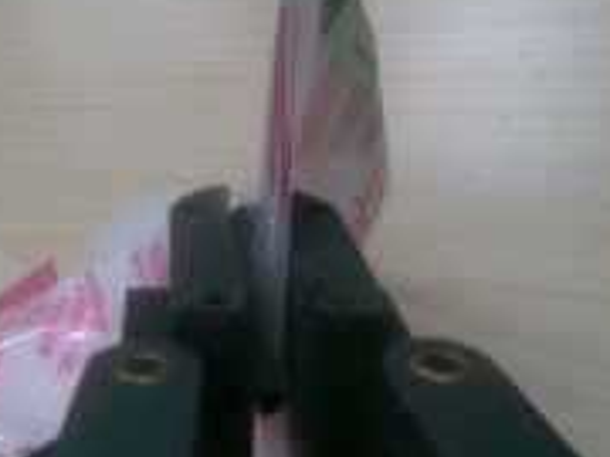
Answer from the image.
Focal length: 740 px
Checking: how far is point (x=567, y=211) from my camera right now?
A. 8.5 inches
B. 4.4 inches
A.
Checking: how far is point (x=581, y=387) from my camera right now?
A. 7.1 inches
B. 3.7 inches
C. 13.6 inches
A.
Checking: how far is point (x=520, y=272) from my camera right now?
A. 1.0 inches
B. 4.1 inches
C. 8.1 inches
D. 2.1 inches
C.
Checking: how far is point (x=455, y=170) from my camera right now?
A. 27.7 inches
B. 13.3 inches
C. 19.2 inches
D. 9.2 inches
D.
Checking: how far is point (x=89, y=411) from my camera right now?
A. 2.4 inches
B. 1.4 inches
A.
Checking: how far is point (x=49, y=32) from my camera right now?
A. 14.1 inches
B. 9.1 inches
A.
